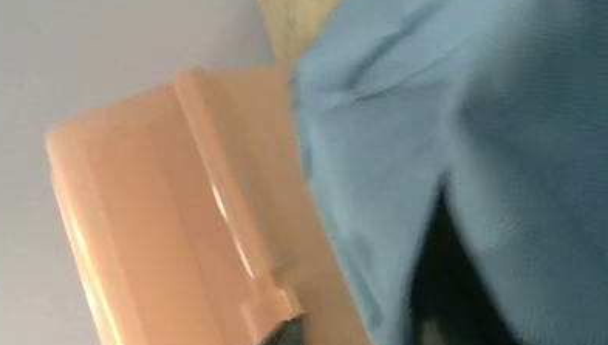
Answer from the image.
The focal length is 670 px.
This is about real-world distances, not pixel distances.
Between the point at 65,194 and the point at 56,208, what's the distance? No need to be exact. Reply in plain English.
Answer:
Somewhere around 19 centimeters.
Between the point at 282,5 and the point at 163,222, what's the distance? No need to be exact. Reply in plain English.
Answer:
Somewhere around 24 centimeters.
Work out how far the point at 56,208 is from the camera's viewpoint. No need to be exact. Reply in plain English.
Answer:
63 centimeters from the camera.
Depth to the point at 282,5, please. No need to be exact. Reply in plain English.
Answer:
Roughly 59 centimeters.
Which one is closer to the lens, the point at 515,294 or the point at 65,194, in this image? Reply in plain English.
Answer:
the point at 515,294
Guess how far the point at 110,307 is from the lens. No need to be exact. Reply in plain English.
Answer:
Somewhere near 43 centimeters.
